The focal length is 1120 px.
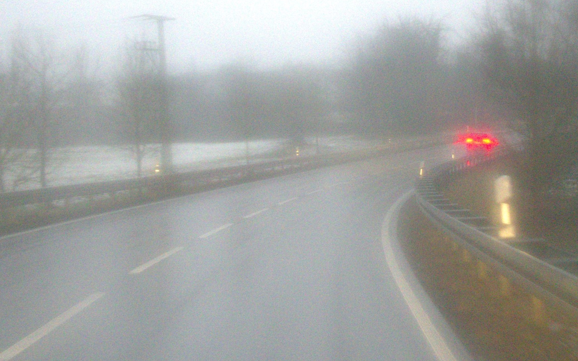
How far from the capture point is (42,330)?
939 centimetres

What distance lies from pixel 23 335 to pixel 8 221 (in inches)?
591

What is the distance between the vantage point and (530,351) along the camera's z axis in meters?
8.91

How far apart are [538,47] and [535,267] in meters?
26.5

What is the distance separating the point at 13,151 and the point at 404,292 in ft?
81.2

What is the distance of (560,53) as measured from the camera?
35365mm

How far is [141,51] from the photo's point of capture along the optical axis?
164 feet

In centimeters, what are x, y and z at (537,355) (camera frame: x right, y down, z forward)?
(203, 142, 914)

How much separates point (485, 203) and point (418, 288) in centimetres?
350

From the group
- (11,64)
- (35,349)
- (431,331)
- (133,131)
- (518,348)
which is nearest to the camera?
(35,349)

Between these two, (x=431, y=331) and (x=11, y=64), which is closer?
(x=431, y=331)

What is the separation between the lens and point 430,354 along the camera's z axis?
9.14 metres

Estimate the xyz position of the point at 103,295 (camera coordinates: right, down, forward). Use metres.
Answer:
(-1.94, 1.19, 11.71)

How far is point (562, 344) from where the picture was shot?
9.79m

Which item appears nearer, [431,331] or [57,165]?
[431,331]

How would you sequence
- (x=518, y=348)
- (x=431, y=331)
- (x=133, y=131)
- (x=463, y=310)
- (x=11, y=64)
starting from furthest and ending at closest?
(x=133, y=131) > (x=11, y=64) > (x=463, y=310) > (x=431, y=331) > (x=518, y=348)

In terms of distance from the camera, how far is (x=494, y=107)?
9.82m

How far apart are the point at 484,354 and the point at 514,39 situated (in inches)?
1049

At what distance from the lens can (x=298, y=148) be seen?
192 feet

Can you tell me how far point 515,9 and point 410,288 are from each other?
2340cm

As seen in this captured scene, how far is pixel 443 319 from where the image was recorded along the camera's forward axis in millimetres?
10581

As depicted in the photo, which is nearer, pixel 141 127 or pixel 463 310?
pixel 463 310

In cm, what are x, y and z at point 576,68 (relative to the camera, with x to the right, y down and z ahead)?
(895, -347, 3476)
